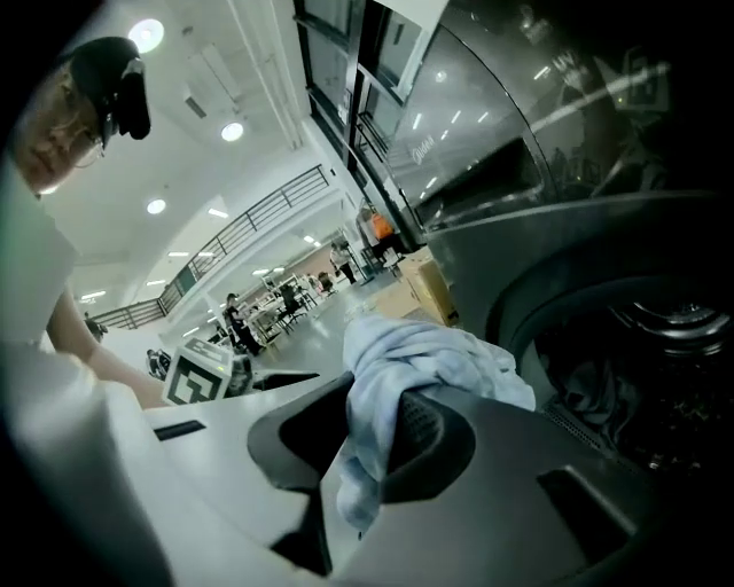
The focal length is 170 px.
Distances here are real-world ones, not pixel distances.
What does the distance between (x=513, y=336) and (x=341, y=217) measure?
18.571 ft

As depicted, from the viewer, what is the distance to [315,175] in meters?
4.39

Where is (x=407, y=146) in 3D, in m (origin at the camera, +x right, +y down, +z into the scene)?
(0.042, -0.149, 0.146)

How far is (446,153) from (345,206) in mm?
5220

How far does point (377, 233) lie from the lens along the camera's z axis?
9.209ft

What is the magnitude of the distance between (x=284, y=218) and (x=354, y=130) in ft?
10.06

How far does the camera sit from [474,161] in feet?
0.30

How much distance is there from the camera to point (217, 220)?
3.97 metres

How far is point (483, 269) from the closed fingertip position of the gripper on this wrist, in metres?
0.15

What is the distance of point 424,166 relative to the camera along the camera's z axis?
0.476 feet

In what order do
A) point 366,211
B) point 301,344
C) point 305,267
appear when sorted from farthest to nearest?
point 305,267 → point 366,211 → point 301,344

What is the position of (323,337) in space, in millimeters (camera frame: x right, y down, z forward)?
(-565, 626, 2202)

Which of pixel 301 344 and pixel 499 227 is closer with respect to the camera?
pixel 499 227

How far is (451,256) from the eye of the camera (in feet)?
0.65

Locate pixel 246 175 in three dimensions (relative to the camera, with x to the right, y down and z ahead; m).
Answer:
(-3.462, -3.282, 3.824)

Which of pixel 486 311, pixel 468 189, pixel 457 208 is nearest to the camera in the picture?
pixel 468 189

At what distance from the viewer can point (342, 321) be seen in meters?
2.39

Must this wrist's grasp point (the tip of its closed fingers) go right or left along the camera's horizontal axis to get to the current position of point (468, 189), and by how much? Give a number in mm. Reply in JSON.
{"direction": "right", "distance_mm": 86}

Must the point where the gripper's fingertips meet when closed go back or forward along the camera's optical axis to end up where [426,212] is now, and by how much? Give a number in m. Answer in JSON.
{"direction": "forward", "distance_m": 0.089}

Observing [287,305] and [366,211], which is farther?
[287,305]

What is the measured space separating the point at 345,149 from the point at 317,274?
369.4cm

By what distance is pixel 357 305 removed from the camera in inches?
108.41

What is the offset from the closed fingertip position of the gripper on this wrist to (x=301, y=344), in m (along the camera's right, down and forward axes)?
(-0.961, 0.747, 2.289)

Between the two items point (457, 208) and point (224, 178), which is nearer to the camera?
point (457, 208)

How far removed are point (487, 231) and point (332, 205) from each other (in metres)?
5.45

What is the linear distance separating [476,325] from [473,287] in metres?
0.08

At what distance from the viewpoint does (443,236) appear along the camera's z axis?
18.9cm
